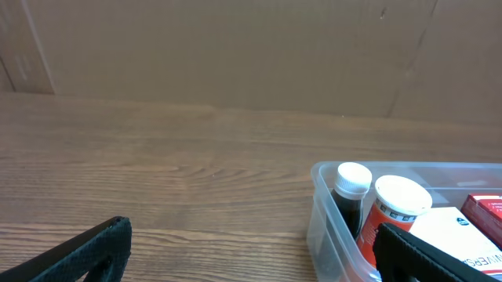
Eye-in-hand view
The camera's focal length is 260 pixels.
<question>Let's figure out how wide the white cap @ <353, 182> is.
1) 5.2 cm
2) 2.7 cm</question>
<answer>2) 2.7 cm</answer>
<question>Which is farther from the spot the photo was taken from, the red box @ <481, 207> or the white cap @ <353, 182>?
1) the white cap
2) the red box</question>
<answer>2) the red box</answer>
